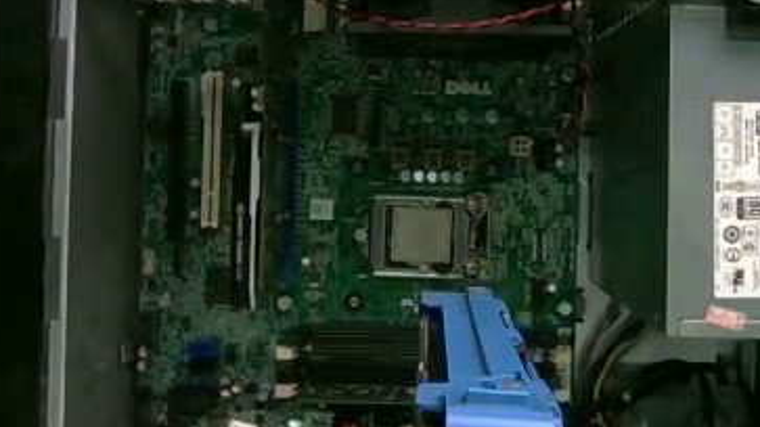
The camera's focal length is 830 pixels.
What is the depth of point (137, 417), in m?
0.451
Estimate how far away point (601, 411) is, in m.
0.452
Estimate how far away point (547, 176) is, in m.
0.466
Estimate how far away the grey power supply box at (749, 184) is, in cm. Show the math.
Real span ≈ 13.0 cm
Endpoints: (749, 7), (749, 335)
Span in pixels = 335 - 7 = 328 px
Distance = focal length × real span / span in pixels = 830 × 13.0 / 328 = 32.9 cm
